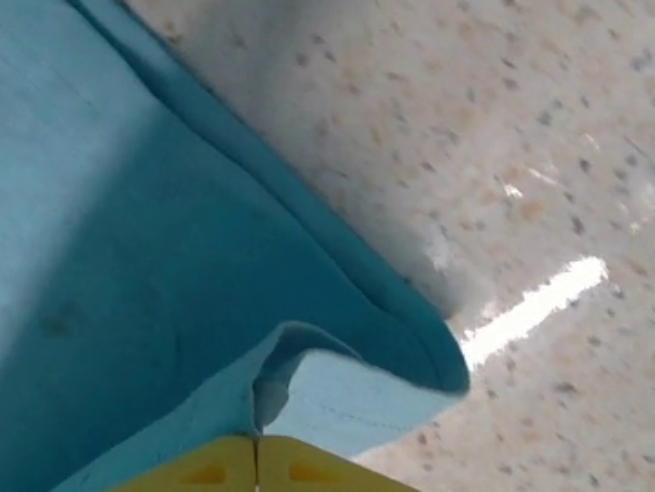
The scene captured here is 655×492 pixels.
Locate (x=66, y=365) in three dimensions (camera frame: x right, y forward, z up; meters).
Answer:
(-0.066, 0.174, -0.030)

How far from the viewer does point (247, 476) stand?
0.079 meters

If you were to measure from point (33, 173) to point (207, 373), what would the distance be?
6.2 cm

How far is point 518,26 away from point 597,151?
0.096 feet

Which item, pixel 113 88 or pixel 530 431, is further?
pixel 530 431

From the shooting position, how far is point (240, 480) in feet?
0.256

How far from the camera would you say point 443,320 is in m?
0.161

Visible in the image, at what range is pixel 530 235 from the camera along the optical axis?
0.150m

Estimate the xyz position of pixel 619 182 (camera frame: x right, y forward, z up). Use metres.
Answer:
(0.056, 0.144, 0.013)

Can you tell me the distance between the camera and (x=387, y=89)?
0.457 feet

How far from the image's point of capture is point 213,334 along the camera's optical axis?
6.53 inches

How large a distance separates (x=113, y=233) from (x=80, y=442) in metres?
0.063

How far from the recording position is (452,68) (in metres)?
0.137

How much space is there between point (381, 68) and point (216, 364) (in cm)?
7.9

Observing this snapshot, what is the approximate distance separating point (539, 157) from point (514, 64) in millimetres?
19

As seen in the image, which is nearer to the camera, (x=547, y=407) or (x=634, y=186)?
(x=634, y=186)

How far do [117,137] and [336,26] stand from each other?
5.2cm

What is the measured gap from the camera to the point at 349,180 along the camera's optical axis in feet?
0.485

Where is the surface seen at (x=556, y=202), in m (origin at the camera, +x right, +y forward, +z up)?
(0.045, 0.147, 0.009)

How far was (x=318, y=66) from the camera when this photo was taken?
0.138 metres
